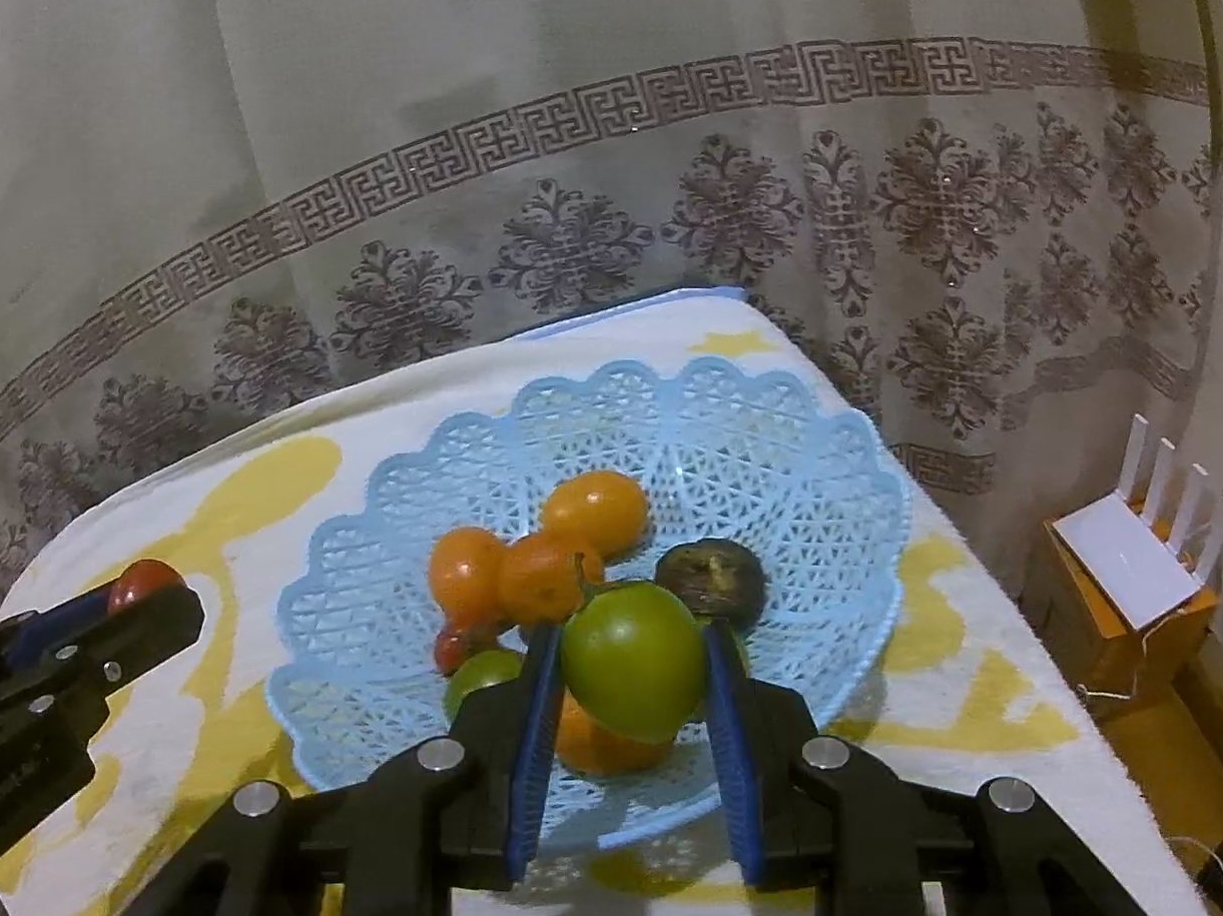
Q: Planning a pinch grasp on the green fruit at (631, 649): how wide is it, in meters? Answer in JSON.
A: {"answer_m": 0.029}
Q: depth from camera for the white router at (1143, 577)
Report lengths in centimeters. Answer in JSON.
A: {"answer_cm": 61.0}
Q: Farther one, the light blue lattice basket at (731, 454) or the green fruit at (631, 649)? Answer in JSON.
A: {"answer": "light blue lattice basket"}
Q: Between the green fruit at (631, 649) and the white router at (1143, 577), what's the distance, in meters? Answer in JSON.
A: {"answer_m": 0.866}
